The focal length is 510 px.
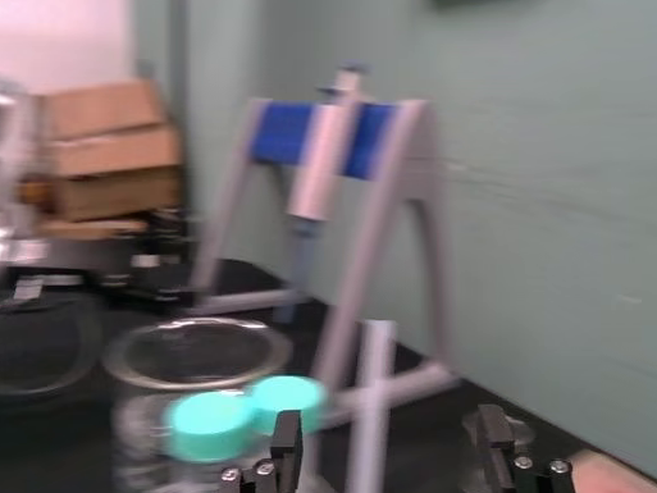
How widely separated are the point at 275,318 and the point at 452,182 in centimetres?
39.4

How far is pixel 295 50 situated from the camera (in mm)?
1219

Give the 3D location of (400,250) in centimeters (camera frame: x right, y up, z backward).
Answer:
(14.0, -0.8, -97.3)

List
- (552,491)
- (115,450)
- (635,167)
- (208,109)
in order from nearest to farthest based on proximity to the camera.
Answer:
(552,491)
(115,450)
(635,167)
(208,109)

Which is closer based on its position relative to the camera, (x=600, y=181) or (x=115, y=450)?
(x=115, y=450)

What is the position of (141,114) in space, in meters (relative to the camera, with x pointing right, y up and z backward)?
(-0.636, 0.450, -1.761)

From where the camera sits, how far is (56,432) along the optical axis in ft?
1.308

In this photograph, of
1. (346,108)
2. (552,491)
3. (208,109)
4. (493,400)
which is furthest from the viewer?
(208,109)

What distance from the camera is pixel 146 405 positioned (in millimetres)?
252

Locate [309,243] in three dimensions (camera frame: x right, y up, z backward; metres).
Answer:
(-0.017, 0.002, -0.465)

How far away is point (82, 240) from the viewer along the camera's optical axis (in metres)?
0.452

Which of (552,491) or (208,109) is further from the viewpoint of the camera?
(208,109)

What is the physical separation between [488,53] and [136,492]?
0.746 m

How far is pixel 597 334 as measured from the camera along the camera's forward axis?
662 mm

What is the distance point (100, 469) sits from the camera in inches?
14.12

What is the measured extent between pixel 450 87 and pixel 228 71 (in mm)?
895

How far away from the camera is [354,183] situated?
3.514 feet

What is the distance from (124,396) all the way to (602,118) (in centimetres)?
63.9

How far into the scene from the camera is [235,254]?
5.386 feet

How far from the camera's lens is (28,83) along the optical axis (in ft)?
7.351

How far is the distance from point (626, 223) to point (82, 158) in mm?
1598

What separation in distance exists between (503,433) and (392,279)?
84.4cm

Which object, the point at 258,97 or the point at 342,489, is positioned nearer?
the point at 342,489
